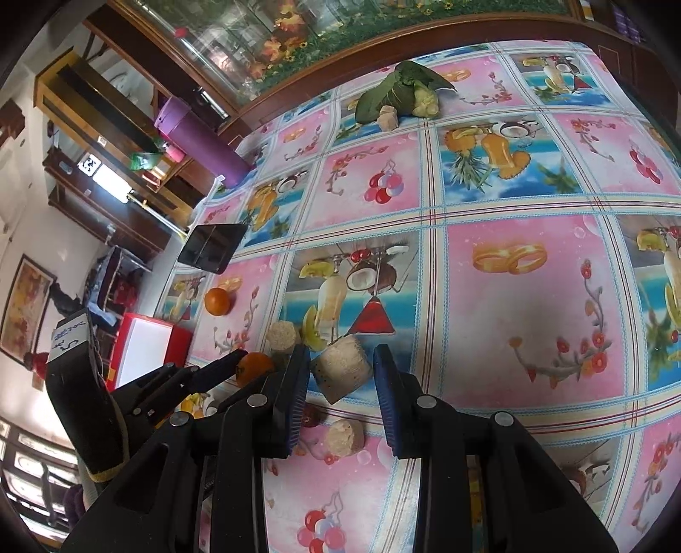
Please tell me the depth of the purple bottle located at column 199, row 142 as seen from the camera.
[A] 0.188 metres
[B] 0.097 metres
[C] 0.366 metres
C
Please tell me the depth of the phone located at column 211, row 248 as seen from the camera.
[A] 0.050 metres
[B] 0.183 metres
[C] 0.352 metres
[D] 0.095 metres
C
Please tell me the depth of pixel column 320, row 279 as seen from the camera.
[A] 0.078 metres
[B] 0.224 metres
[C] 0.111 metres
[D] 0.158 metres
B
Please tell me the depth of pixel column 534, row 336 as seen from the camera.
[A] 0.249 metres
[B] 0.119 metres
B
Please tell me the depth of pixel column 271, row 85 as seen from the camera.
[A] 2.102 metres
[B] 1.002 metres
B
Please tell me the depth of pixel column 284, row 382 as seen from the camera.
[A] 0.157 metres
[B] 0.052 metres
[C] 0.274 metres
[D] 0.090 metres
D
